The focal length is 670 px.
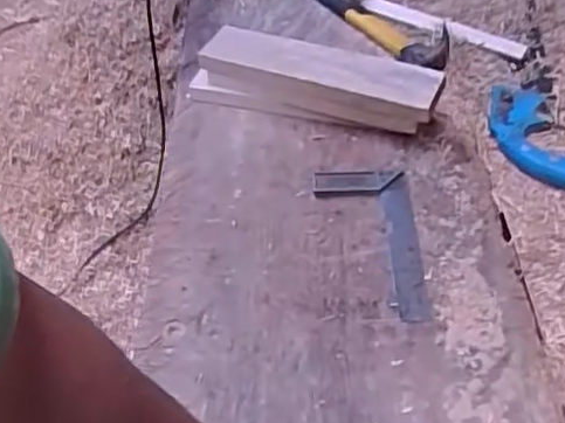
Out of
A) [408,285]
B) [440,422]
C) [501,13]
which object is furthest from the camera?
[501,13]

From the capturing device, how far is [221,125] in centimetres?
80.4

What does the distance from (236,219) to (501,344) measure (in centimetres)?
27.9

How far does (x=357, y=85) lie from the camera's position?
2.345 ft

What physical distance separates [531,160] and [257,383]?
39.2 cm

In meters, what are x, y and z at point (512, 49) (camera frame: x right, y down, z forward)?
(0.293, -0.206, 0.864)

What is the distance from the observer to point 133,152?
1.430 meters

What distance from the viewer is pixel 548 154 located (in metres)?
0.732

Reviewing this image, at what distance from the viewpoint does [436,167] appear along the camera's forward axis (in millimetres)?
728

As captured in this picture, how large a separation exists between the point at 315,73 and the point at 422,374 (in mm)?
343

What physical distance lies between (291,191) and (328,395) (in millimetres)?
240

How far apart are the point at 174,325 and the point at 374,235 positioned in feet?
0.697

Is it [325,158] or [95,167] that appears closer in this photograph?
[325,158]

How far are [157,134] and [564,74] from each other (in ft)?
2.774

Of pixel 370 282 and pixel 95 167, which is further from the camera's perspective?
pixel 95 167

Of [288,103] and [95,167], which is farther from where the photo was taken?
[95,167]

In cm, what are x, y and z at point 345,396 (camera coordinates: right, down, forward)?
(5.1, 15.0, 54.4)

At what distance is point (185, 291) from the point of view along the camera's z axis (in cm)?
62.7

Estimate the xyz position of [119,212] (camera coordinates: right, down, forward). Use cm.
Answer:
(-35.8, 0.1, 146.4)

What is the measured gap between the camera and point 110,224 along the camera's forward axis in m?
1.461

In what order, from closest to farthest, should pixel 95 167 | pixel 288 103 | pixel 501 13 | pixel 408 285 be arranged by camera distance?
pixel 408 285 → pixel 288 103 → pixel 501 13 → pixel 95 167

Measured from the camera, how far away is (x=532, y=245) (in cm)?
67.2

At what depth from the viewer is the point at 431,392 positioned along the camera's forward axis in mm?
544
